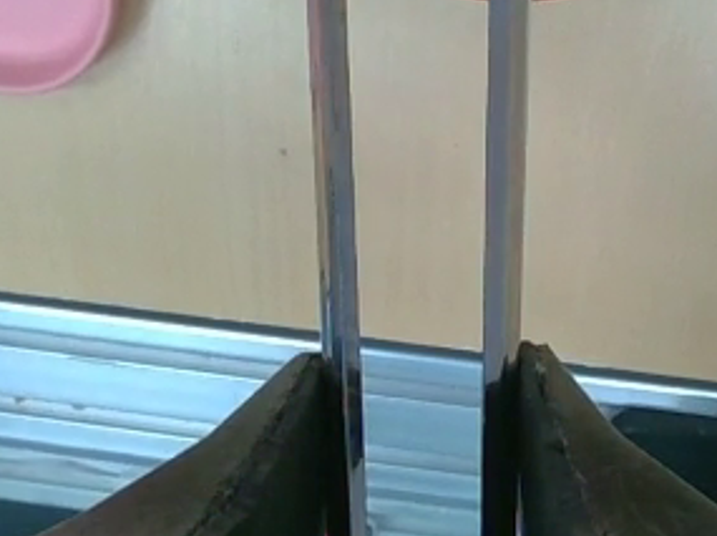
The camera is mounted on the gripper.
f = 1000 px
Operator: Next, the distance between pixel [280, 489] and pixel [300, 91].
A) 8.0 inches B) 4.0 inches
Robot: A)
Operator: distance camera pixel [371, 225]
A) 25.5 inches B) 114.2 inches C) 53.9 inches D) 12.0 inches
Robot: D)
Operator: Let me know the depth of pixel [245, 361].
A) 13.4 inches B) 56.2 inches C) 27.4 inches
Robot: A)
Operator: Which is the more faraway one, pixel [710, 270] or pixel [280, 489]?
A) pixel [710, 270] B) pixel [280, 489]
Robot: A)
